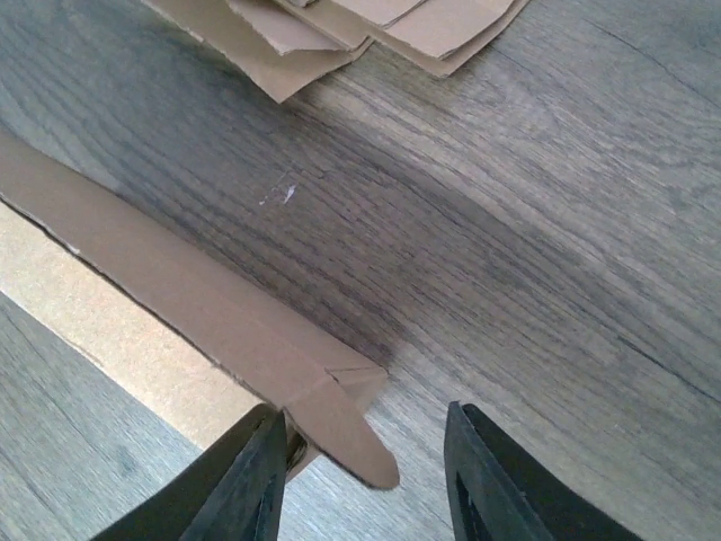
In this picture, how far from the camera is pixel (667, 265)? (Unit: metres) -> about 0.217 metres
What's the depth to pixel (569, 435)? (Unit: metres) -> about 0.208 metres
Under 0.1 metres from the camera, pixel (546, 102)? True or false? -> false
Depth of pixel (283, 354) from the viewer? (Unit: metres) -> about 0.130 metres
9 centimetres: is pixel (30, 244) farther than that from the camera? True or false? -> true
